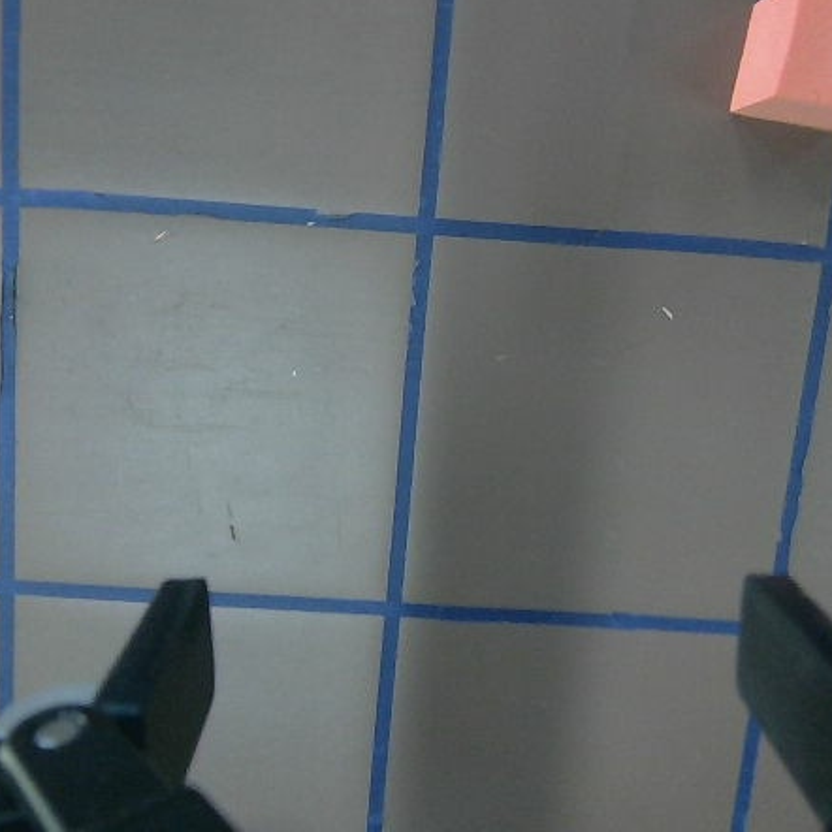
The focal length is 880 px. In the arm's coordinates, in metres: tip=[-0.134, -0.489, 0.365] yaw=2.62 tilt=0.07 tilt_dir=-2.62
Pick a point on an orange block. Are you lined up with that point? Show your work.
Orange block: pixel (823, 49)
Where the gripper would land: (424, 351)
Gap right in the picture ~ 0.201 m
Gap up in the picture ~ 0.156 m
Picture right, in the arm's axes = (cos(yaw), sin(yaw)) = (cos(2.62), sin(2.62)) = (-0.867, 0.498)
Picture up, in the arm's axes = (-sin(yaw), cos(yaw)) = (-0.498, -0.867)
Move = gap right * picture right + gap up * picture up = 0.201 * (-0.867, 0.498) + 0.156 * (-0.498, -0.867) = (-0.252, -0.035) m
New position = tip + move = (-0.134, -0.489) + (-0.252, -0.035) = (-0.386, -0.524) m
Distance to move = sqrt((-0.252)**2 + (-0.035)**2) = 0.254 m
Lined up (within 0.02 m)? 0.254 >= 0.02, so no
